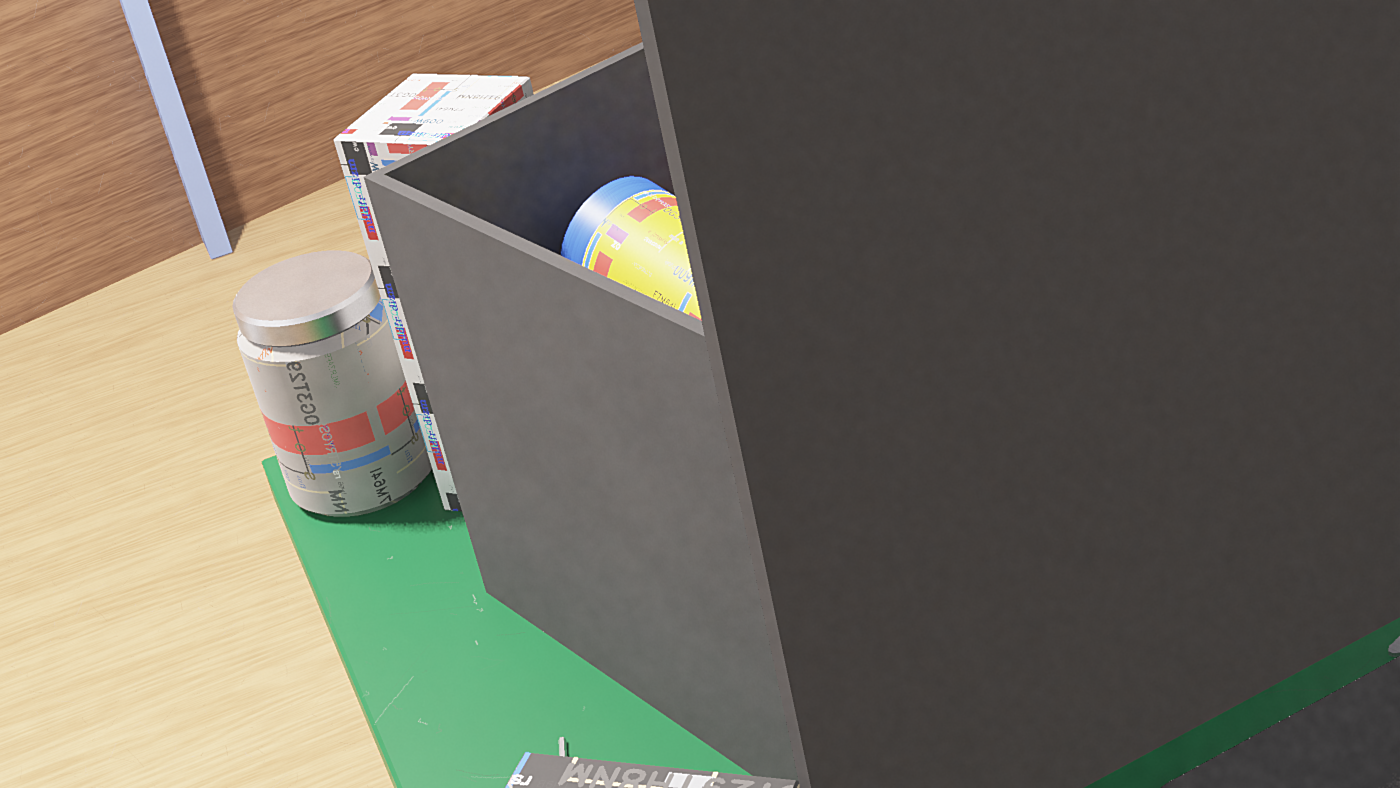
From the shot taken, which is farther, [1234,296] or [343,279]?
[343,279]

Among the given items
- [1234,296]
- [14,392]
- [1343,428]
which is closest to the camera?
[1234,296]

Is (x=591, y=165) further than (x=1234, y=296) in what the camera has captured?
Yes

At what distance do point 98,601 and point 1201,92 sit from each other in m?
2.148

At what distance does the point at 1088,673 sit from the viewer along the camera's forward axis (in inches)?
24.49

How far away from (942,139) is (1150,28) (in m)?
0.064

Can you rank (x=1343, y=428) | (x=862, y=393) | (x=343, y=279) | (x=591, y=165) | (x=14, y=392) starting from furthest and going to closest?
(x=14, y=392)
(x=343, y=279)
(x=591, y=165)
(x=1343, y=428)
(x=862, y=393)

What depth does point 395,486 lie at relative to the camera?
3.511ft

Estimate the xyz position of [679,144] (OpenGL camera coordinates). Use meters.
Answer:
(-0.005, 0.057, -0.485)

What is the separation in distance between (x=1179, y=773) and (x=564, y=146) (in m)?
0.374

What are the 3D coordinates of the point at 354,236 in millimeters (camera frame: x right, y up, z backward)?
(-524, 239, -3221)

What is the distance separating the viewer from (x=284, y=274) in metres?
1.059

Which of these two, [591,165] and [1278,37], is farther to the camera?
[591,165]

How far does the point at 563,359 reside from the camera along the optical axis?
0.817 metres

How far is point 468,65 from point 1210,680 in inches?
115.93

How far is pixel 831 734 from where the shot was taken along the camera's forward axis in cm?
58.3

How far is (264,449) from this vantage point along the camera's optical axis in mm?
2732

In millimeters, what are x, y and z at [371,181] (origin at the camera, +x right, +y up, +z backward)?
(-136, 88, -882)

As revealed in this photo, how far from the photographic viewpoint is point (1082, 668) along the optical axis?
620 mm

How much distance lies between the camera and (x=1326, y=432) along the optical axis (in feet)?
2.061

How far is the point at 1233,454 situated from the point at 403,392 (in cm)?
54.1

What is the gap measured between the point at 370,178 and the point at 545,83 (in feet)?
8.958

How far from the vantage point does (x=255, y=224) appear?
130.84 inches
